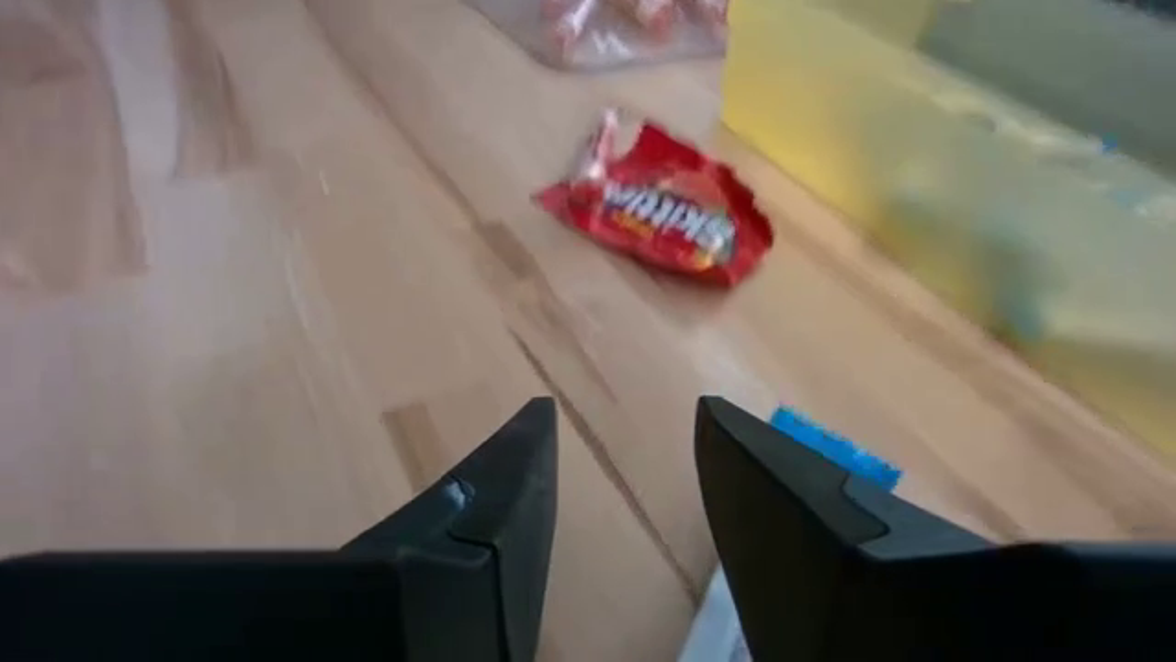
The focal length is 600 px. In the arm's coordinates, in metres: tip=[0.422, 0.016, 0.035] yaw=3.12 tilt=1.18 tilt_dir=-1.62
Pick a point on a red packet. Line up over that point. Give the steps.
Red packet: pixel (655, 199)
Where the gripper would land: (614, 541)
Error right in the picture ≈ 0.017 m
Error up in the picture ≈ 0.129 m
Picture right, in the arm's axes = (cos(yaw), sin(yaw)) = (cos(3.12), sin(3.12)) = (-1.000, 0.022)
Picture up, in the arm's axes = (-sin(yaw), cos(yaw)) = (-0.022, -1.000)
Move = error right × picture right + error up × picture up = 0.017 × (-1.000, 0.022) + 0.129 × (-0.022, -1.000) = (-0.020, -0.129) m
New position = tip + move = (0.422, 0.016) + (-0.020, -0.129) = (0.402, -0.113) m
Distance to move = √((-0.020)² + (-0.129)²) = 0.131 m
Lined up already (within 0.02 m)? 0.131 ≥ 0.02, so no
